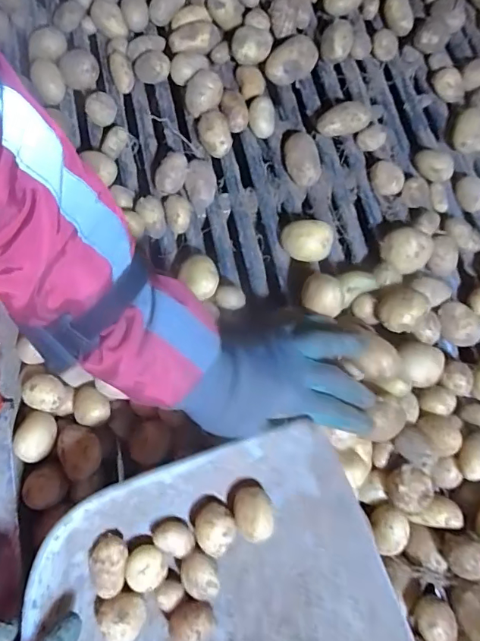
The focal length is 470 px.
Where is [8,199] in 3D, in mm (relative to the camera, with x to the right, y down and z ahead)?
(-135, -71, 253)

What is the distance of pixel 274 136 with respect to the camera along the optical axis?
0.56 metres

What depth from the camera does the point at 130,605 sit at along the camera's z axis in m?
0.37

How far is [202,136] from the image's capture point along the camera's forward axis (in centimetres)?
53.3

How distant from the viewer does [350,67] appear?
0.60 meters

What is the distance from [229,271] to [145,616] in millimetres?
322

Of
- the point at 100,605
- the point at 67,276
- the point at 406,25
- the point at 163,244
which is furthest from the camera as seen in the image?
the point at 406,25

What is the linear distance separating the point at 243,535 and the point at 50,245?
25.8 centimetres

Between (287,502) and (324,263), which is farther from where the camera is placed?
(324,263)

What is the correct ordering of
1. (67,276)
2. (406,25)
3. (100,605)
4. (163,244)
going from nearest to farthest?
(67,276), (100,605), (163,244), (406,25)

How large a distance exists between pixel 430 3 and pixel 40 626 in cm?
79.8

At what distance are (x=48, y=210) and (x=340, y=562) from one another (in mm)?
326

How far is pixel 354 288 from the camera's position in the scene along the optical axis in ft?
1.67

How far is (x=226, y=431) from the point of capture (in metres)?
0.40

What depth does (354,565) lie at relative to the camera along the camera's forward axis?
38.4 centimetres

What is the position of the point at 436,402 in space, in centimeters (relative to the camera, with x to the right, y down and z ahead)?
(18.9, 7.5, 50.9)

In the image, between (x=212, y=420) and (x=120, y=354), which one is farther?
(x=212, y=420)

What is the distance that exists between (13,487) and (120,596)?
0.14m

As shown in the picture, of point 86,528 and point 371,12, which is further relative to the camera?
point 371,12

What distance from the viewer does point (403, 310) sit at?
1.578ft

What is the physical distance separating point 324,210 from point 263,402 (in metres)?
0.27

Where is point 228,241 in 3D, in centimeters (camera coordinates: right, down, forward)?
(-1.6, -9.5, 54.2)

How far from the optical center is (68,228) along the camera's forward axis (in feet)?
0.91
